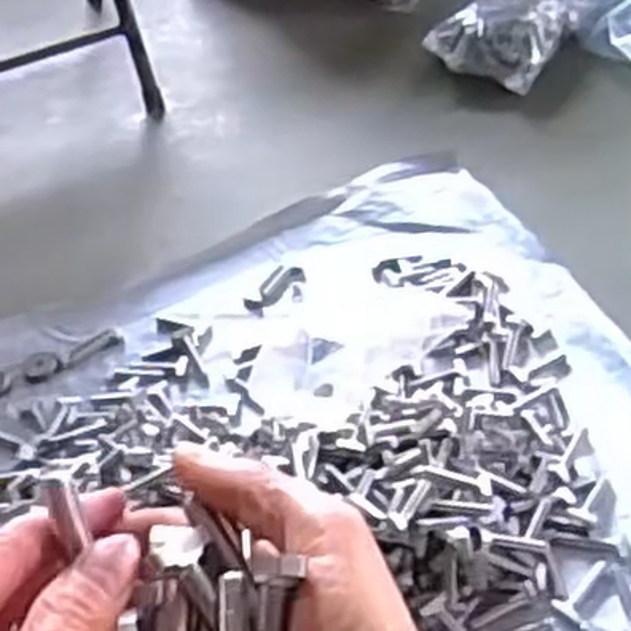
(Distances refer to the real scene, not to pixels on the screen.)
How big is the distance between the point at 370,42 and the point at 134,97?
0.988 ft

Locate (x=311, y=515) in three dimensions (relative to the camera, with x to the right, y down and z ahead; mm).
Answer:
(-1, 56, 307)

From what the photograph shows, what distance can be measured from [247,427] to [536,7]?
63.9 cm

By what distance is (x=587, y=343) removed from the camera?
0.958m

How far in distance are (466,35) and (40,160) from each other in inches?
20.51

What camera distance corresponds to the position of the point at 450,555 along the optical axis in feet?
2.559

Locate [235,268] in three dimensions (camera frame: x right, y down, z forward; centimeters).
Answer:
(-8.1, -4.8, 109.0)

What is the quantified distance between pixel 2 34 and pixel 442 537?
3.412ft

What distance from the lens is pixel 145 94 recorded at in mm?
1306

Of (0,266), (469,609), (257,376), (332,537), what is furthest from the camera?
(0,266)

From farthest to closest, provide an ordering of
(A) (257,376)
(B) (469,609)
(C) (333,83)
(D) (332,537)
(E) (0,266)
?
(C) (333,83)
(E) (0,266)
(A) (257,376)
(B) (469,609)
(D) (332,537)

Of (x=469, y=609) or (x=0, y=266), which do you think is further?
(x=0, y=266)

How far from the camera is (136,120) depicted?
129.3 cm

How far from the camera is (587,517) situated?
828 millimetres

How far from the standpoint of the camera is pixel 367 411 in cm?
88.7

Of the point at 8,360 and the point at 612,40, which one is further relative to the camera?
the point at 612,40

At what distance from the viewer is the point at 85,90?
134.4 centimetres

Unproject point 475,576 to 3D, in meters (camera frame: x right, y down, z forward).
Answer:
(0.117, 0.188, 0.785)

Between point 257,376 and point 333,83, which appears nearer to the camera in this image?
point 257,376

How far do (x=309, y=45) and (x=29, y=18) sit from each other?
0.425 m

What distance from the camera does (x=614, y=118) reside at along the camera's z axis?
3.926 feet

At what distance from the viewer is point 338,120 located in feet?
4.049

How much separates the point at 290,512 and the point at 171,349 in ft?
2.355
